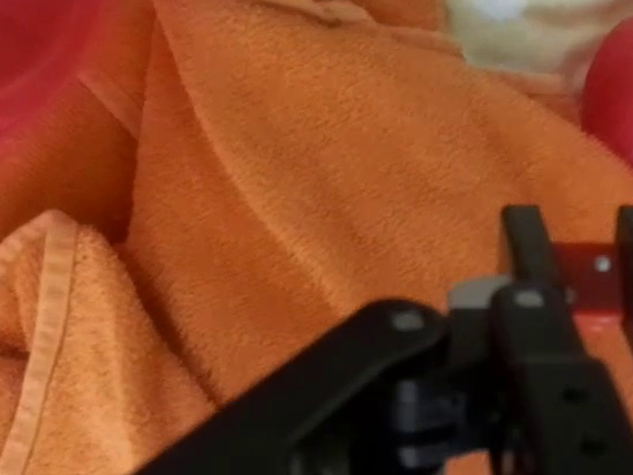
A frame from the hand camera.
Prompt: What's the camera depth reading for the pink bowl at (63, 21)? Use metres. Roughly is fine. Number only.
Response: 0.27

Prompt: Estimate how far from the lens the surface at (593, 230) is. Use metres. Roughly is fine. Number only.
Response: 0.27

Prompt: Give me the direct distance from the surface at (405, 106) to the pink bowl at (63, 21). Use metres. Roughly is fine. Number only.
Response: 0.11

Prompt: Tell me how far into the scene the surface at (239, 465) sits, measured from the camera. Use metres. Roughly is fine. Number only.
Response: 0.10

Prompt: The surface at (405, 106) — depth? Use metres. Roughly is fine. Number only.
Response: 0.26

